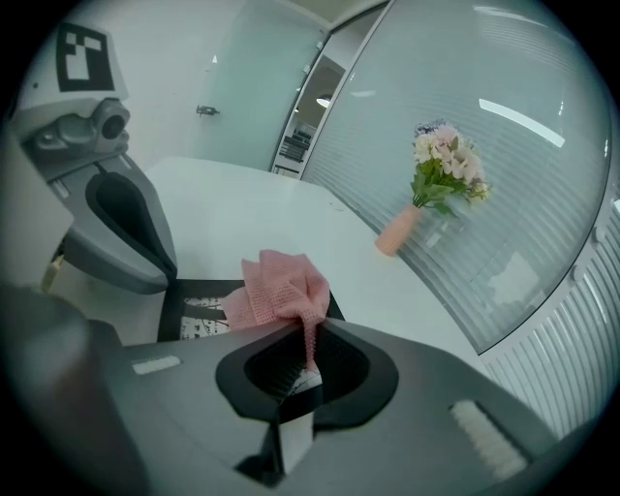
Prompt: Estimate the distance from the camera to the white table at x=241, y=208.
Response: Approximately 23.3 cm.

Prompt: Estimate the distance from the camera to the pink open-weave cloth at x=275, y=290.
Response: Approximately 11.4 cm.

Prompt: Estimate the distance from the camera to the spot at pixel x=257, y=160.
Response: Approximately 145.0 cm.

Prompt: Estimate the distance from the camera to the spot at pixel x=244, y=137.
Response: Approximately 123.4 cm.

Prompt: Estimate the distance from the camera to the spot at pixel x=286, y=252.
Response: Approximately 19.4 cm.

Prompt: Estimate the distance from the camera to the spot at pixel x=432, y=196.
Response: Approximately 21.8 cm.

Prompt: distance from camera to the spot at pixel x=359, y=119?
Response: Approximately 48.5 cm.

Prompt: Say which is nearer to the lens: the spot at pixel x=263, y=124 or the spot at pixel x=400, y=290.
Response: The spot at pixel x=400, y=290.

